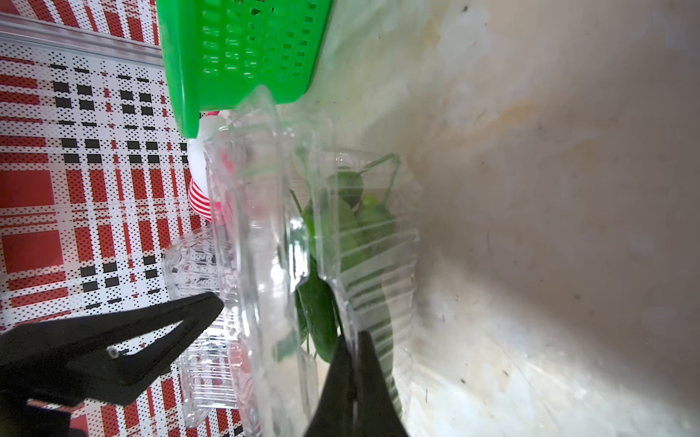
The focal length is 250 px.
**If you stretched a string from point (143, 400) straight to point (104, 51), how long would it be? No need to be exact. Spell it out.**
seven hundred forty-one millimetres

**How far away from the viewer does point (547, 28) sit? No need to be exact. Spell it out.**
eighty-three millimetres

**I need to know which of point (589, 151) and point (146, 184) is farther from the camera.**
point (146, 184)

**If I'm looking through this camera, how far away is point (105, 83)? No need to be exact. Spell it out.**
five hundred sixty millimetres

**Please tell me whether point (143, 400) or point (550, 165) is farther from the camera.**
point (143, 400)

